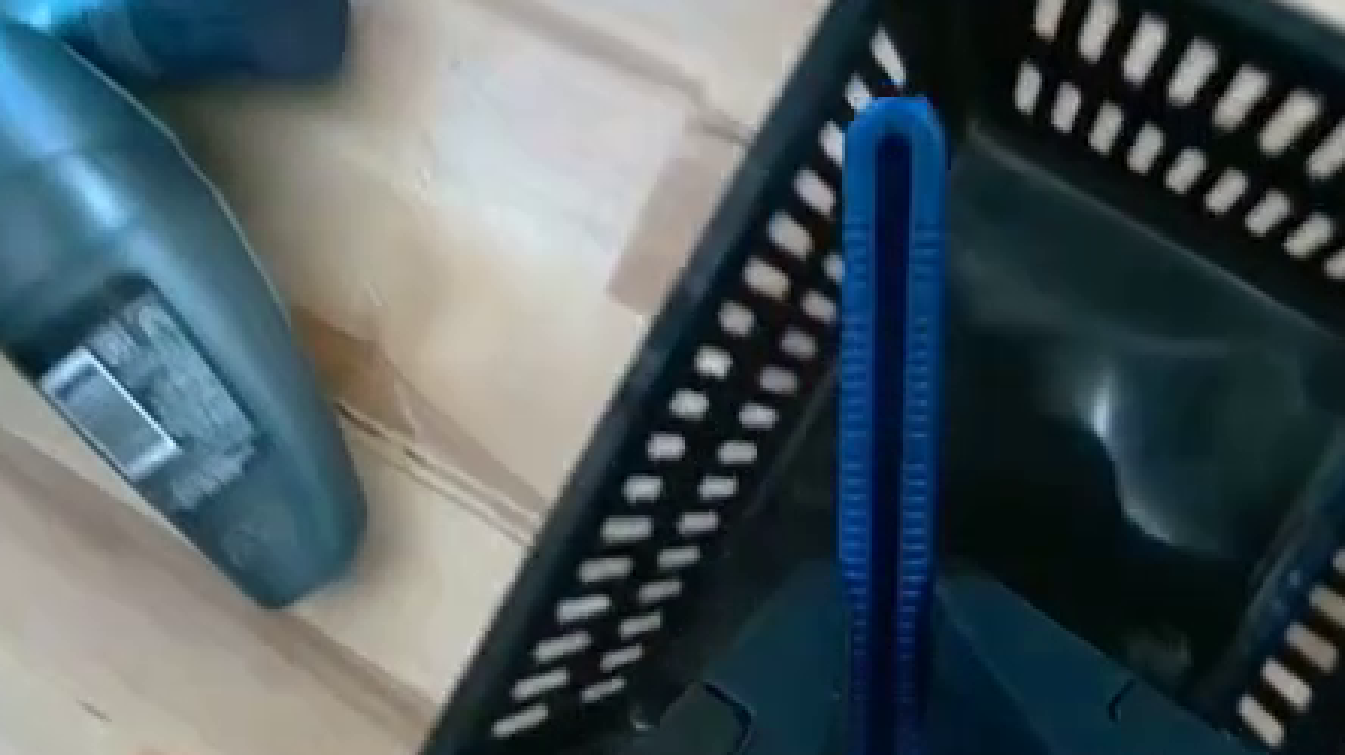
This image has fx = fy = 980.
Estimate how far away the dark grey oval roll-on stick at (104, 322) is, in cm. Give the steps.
Real size ≈ 4.2 cm
Edge pixels: (35, 378), (231, 221)
Apparent size = √((231 − 35)² + (378 − 221)²) = 251 px
Distance = focal length × real size / apparent size = 980 × 4.2 / 251 = 16.4 cm
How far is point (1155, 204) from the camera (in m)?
0.164
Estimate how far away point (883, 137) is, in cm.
8.8
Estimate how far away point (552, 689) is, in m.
0.150
